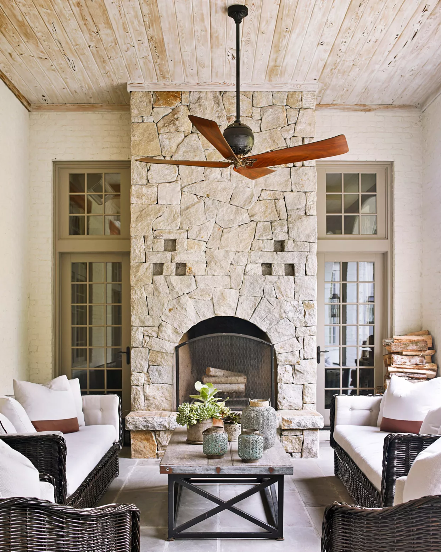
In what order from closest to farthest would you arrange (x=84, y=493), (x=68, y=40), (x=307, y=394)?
(x=84, y=493) < (x=68, y=40) < (x=307, y=394)

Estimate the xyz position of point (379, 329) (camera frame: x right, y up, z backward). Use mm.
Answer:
(1792, -607, -5336)

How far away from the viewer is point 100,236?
5285mm

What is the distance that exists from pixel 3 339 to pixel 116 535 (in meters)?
3.37

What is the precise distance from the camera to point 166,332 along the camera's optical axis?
186 inches

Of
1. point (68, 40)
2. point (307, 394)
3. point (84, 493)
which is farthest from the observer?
point (307, 394)

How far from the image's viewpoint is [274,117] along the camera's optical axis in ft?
15.7

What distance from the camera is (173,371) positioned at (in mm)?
4773

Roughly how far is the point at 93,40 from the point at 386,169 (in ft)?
11.0

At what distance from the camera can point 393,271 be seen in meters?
5.28

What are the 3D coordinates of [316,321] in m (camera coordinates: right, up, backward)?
(0.96, -0.46, -4.76)

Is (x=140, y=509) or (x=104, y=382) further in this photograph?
(x=104, y=382)

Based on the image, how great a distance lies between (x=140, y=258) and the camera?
473cm

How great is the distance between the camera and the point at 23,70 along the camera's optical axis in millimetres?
4438

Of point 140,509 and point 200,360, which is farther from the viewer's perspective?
point 200,360

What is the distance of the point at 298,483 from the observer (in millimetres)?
3916

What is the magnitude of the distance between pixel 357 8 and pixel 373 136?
1987 mm

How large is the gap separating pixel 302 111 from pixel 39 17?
2.52 m

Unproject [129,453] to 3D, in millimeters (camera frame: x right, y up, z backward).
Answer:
(-917, -1784, -4773)

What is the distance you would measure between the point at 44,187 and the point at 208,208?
194cm

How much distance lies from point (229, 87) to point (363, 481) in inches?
146

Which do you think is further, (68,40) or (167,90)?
(167,90)

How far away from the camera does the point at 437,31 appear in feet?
12.4
